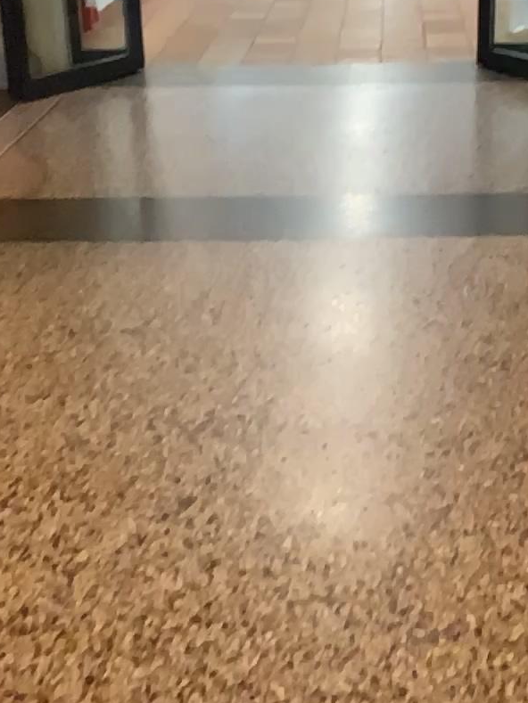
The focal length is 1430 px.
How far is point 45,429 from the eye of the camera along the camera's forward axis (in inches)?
135

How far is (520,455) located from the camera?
10.4 ft

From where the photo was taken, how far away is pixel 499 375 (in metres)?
3.58

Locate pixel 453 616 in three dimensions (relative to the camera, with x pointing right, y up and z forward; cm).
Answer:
(35, -48, 261)

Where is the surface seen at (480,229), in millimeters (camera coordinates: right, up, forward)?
(709, 402, 4638)

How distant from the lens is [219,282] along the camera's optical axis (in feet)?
14.1

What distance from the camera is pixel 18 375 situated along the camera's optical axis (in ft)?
12.2

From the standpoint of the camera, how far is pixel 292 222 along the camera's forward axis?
4.75 meters

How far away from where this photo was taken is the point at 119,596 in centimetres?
273

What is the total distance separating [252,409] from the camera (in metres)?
3.48

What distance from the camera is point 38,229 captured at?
4785 millimetres
